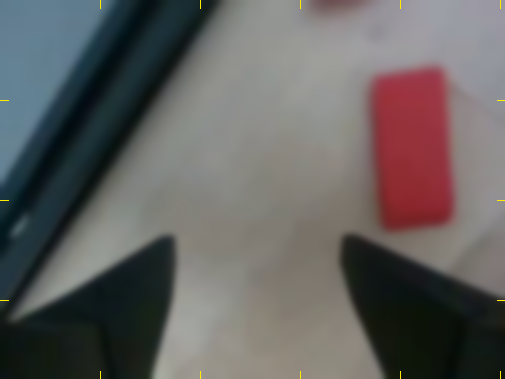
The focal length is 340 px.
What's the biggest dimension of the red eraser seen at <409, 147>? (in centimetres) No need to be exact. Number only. 5
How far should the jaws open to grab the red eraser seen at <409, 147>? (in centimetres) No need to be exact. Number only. 2
